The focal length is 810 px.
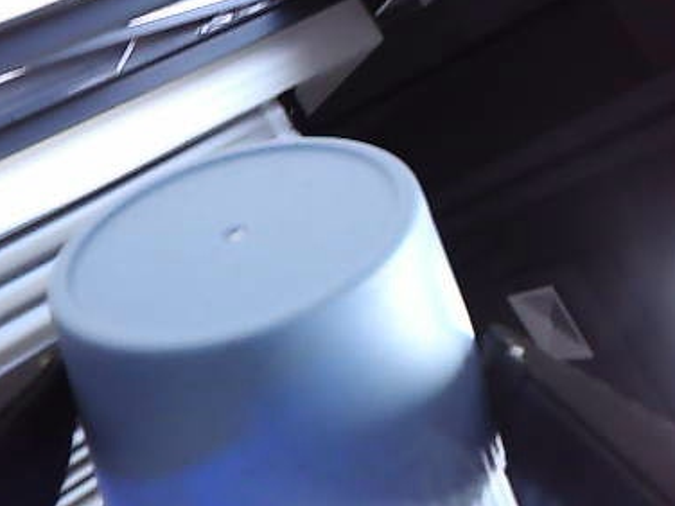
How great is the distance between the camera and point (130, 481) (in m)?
0.11

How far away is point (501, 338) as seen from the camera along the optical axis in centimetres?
13.4

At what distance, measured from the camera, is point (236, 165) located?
13.3 cm

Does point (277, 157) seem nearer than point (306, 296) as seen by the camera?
No

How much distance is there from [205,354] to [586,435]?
0.05m

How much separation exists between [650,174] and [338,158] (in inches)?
109.94

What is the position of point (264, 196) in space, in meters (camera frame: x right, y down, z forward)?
(-0.011, -0.009, 0.123)

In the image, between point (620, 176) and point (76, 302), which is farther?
point (620, 176)

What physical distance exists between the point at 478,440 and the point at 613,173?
2.89 m

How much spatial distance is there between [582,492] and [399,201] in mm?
44

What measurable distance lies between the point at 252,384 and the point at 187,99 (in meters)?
2.97

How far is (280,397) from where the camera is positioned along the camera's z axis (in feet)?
0.32

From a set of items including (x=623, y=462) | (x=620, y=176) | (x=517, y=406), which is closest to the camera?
(x=623, y=462)

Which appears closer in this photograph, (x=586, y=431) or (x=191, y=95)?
(x=586, y=431)

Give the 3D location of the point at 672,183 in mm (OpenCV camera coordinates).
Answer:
(1058, -223, 2665)

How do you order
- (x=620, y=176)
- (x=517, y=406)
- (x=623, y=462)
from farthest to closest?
(x=620, y=176), (x=517, y=406), (x=623, y=462)

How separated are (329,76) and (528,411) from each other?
3.21m

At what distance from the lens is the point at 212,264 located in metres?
0.11

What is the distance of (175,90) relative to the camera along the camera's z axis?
2.95 metres

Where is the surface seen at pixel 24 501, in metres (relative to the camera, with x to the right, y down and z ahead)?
(-0.043, 0.034, 0.113)

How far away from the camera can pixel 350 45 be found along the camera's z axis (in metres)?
3.15

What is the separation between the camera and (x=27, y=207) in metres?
2.83

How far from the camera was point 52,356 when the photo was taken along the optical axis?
120 mm
